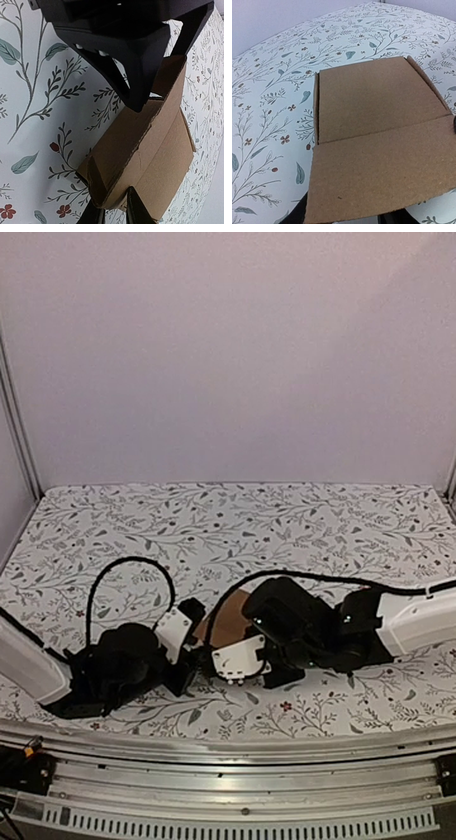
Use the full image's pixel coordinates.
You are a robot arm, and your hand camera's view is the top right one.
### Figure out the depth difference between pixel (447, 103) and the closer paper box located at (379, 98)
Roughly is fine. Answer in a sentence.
Depth difference is 7cm.

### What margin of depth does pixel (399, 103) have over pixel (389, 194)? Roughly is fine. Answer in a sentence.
Depth difference is 5cm.

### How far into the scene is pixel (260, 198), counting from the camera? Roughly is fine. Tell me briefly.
Estimated at 14cm.

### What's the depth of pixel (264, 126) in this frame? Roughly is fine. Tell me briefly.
21cm.

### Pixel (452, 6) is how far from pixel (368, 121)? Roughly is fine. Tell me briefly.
64cm or so.

